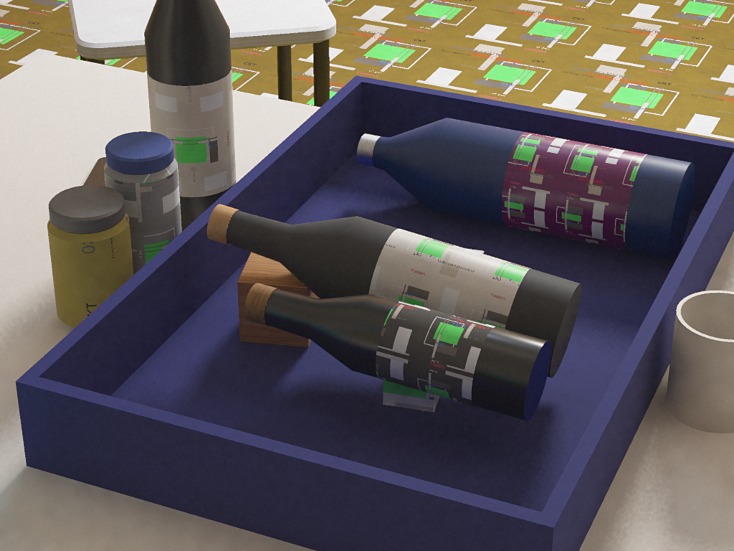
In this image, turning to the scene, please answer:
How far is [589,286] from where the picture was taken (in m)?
1.379

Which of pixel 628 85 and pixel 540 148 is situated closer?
pixel 540 148

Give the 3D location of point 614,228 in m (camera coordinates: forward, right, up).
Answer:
(1.393, 0.219, 0.041)

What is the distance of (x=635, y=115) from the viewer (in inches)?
135.87

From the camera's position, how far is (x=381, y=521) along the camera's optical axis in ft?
3.417

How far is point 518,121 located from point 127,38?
1223mm

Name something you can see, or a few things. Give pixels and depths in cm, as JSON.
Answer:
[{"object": "jar", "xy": [87, 249], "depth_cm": 127.1}]

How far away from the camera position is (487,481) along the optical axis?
1.142 m

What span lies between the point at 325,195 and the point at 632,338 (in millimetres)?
364

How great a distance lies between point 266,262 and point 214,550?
0.974 ft

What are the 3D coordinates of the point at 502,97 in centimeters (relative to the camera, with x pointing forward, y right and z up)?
(353.1, 30.4, 39.9)

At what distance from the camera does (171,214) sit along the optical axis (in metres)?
1.334

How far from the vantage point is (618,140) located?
4.918ft

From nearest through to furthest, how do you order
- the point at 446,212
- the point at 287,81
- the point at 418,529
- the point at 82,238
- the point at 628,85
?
the point at 418,529 → the point at 82,238 → the point at 446,212 → the point at 287,81 → the point at 628,85

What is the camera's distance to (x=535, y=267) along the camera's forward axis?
1.408 m

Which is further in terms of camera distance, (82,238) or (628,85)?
(628,85)

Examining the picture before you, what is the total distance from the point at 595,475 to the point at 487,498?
105 mm

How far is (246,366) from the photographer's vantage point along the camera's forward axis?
1.268m
